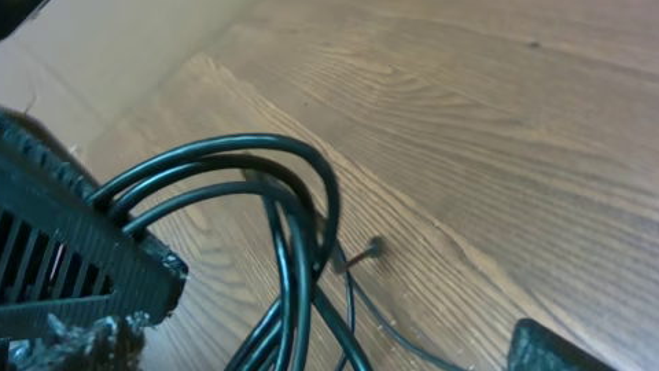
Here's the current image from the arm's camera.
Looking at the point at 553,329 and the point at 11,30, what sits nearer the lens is the point at 11,30.
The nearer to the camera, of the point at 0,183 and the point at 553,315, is the point at 0,183.
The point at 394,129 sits 472 mm from the camera.
